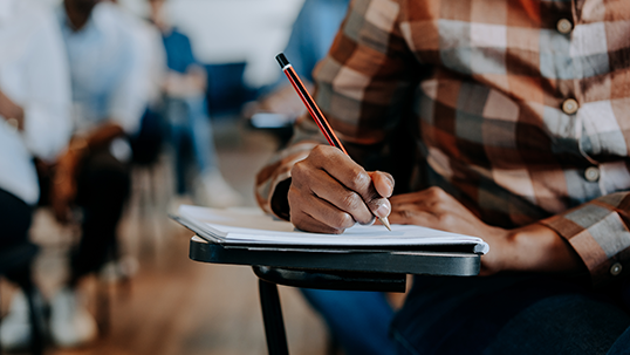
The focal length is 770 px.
Checking: how far is the pencil from my camera right now?
About 67.0 cm.

Which object lies further away from the lens, the surface at (384, 279) or the surface at (536, 141)?
The surface at (536, 141).

How far do you reckon the pencil at (315, 111) is from the notebook at (295, 238)?
About 13.0 cm.

How far back from the lens is the notebook?
About 59.5 cm.

So how far away from us is the surface at (349, 264) in this picture?
About 58.8 cm.

